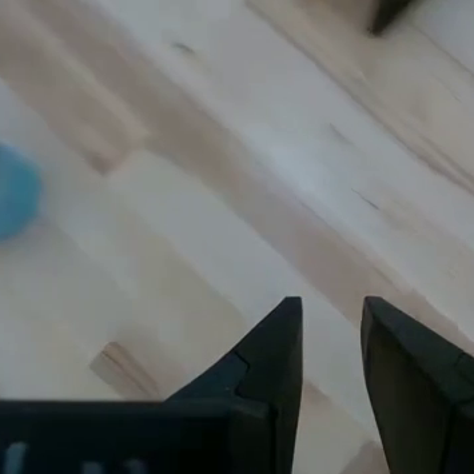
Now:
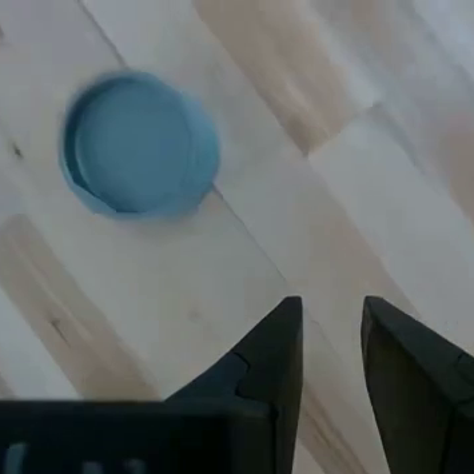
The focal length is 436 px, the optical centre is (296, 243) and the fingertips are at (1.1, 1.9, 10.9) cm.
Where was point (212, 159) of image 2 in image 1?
[32, 188]
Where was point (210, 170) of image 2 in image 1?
[30, 196]
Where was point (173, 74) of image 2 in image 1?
out of view
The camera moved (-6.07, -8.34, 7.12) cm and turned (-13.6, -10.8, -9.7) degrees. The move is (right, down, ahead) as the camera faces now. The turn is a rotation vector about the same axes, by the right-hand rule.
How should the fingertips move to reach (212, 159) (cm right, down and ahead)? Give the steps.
Same point in image 1: (32, 188)
Lens distortion: small
With the camera's turn undone = (32, 188) rotated by (13.6, 10.8, 9.7) degrees = (141, 51)
Shift in y = 51 − 159 = -108 px
Pixels from centre = 51 − 243 = -192 px
Depth = (focal length × move down − pixels from centre × move ahead) ÷ shift = (436 × (-8.34) − (-192) × 7.12) ÷ (-108) = (-3636.24 − (-1367.04)) ÷ (-108) = -2269.2 ÷ (-108) = 21.0 cm
Right of the camera = (x − centre x) × depth ÷ focal length = (212 − 296) × 21.0 ÷ 436 = -4.0 cm
Down from the camera = (y − centre y) × depth ÷ focal length = (159 − 243) × 21.0 ÷ 436 = -4.0 cm
Offset = (right, down, depth) − fingertips = (-4.0, -4.0, 21.0) − (1.1, 1.9, 10.9) = (-5.1, -5.9, 10.1) cm
Between the fingers? no
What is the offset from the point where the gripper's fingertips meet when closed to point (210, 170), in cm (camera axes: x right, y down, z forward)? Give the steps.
Same point in image 1: (30, 196)
Lens distortion: small
With the camera's turn undone = (30, 196) rotated by (13.6, 10.8, 9.7) degrees = (139, 59)
Shift in y = 59 − 170 = -111 px
Pixels from centre = 59 − 243 = -184 px
Depth = (focal length × move down − pixels from centre × move ahead) ÷ shift = (436 × (-8.34) − (-184) × 7.12) ÷ (-111) = (-3636.24 − (-1310.08)) ÷ (-111) = -2326.16 ÷ (-111) = 21.0 cm
Right of the camera = (x − centre x) × depth ÷ focal length = (210 − 296) × 21.0 ÷ 436 = -4.1 cm
Down from the camera = (y − centre y) × depth ÷ focal length = (170 − 243) × 21.0 ÷ 436 = -3.5 cm
Offset = (right, down, depth) − fingertips = (-4.1, -3.5, 21.0) − (1.1, 1.9, 10.9) = (-5.2, -5.4, 10.1) cm
Between the fingers? no
